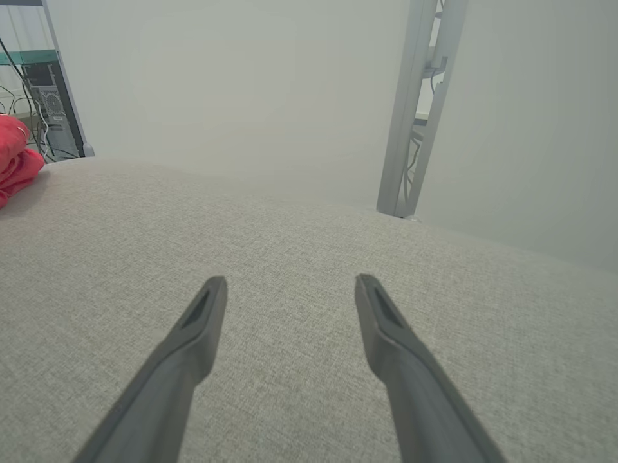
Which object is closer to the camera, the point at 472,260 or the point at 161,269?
the point at 161,269

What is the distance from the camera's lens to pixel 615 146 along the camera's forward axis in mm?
429

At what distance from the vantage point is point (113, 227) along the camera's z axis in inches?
10.14

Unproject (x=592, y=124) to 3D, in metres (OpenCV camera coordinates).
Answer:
(0.373, -0.141, 0.430)

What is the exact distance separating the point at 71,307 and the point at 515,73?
56.5 centimetres

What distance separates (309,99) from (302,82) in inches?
1.32

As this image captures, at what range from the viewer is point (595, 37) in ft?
1.285

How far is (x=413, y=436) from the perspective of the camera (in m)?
0.063

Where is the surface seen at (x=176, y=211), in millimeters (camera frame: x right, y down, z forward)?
(-126, -18, 292)

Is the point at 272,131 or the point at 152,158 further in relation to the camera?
the point at 152,158

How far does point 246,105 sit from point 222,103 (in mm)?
63

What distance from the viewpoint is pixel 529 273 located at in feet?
0.844

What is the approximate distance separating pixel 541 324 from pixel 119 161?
0.519 m

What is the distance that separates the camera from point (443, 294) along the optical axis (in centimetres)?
21.6

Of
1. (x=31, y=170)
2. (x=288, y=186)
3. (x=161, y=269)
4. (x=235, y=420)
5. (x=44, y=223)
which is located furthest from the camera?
(x=288, y=186)

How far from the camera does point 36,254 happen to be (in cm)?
21.6

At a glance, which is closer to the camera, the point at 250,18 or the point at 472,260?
the point at 472,260

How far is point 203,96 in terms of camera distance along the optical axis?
2.255ft

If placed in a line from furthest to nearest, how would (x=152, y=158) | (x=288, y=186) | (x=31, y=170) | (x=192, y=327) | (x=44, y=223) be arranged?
(x=152, y=158) > (x=288, y=186) > (x=31, y=170) > (x=44, y=223) > (x=192, y=327)

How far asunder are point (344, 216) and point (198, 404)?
228mm

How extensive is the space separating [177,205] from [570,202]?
1.776ft

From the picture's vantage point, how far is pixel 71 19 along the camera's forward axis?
0.757 metres

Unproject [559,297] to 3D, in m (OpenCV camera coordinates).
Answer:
(0.173, 0.046, 0.229)
